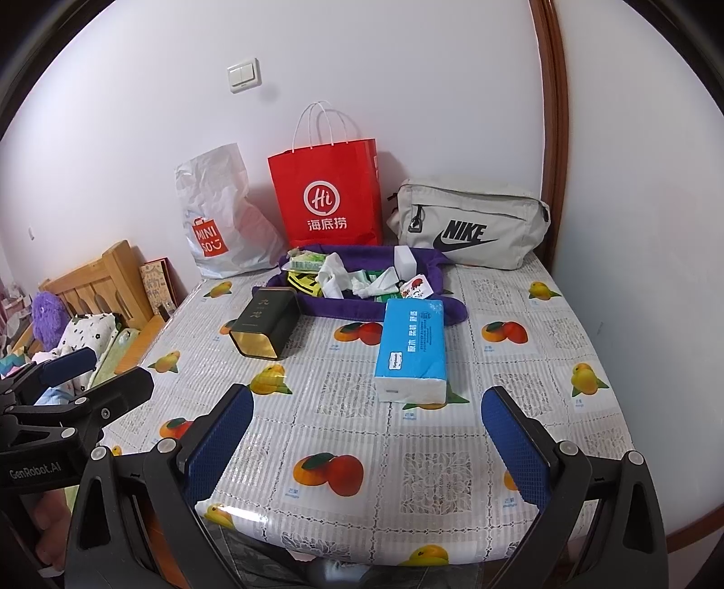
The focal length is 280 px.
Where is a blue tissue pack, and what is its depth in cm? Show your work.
Pixel: (412, 349)
Edge pixels: (378, 349), (445, 352)
Apparent size = √((445 − 378)² + (352 − 349)²) = 67 px
True size ≈ 8.7 cm
Depth = focal length × true size ÷ apparent size = 280 × 8.7 ÷ 67 = 36.4 cm
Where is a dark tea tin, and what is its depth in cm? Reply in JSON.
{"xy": [267, 324], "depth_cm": 41.1}
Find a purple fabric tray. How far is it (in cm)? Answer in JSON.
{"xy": [344, 311], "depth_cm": 48.9}
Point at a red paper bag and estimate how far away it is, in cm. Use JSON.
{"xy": [328, 190], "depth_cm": 57.5}
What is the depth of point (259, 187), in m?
0.690
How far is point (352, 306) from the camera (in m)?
0.480
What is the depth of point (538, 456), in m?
0.063
